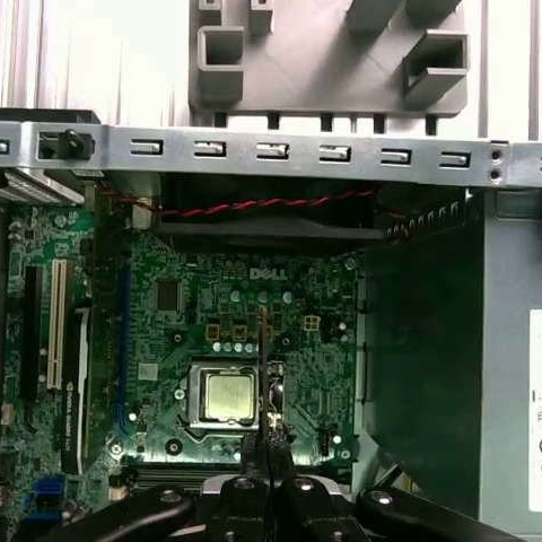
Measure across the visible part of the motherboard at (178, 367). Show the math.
True size ≈ 24.3 cm
Edge pixels: (4, 364), (355, 372)
Size in pixels = √((355 - 4)² + (372 - 364)²) = 351 px
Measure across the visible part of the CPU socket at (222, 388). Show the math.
True size ≈ 4.8 cm
Edge pixels: (222, 359), (222, 429)
Size in pixels = 429 - 359 = 70 px
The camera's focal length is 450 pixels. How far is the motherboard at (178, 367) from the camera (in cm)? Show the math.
Depth = focal length × true size / size in pixels = 450 × 24.3 / 351 = 31.2 cm
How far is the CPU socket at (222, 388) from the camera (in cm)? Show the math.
Depth = focal length × true size / size in pixels = 450 × 4.8 / 70 = 30.9 cm
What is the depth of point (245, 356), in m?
0.311
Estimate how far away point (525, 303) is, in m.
0.173
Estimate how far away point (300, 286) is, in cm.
31.4
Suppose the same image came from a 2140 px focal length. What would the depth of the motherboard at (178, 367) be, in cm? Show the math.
Depth = focal length × true size / size in pixels = 2140 × 24.3 / 351 = 148.2 cm
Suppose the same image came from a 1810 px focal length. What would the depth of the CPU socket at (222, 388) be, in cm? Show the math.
Depth = focal length × true size / size in pixels = 1810 × 4.8 / 70 = 124.1 cm
